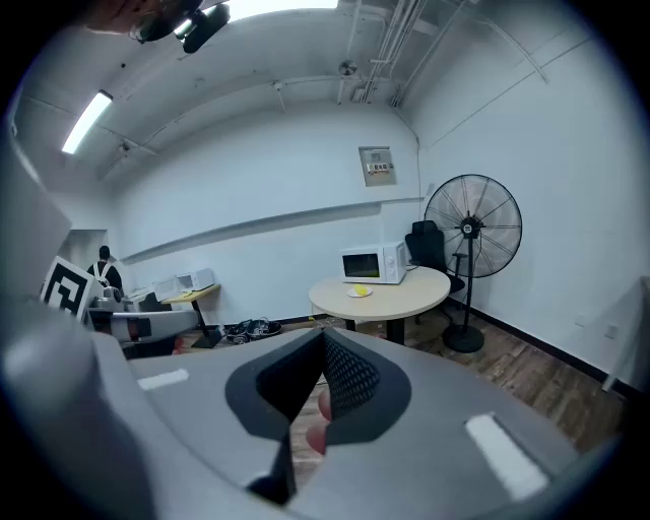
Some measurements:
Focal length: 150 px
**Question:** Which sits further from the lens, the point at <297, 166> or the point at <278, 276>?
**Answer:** The point at <278, 276>.

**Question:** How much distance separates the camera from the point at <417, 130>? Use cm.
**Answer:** 163 centimetres.

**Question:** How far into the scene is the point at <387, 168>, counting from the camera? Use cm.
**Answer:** 182 centimetres.

